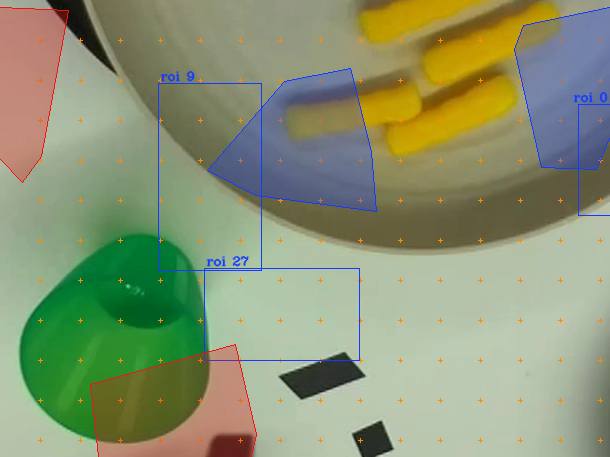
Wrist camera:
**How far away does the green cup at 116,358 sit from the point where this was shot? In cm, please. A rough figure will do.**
38

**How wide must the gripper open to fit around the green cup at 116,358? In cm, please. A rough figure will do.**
9

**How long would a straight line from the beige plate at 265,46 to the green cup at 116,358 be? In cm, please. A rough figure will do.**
14

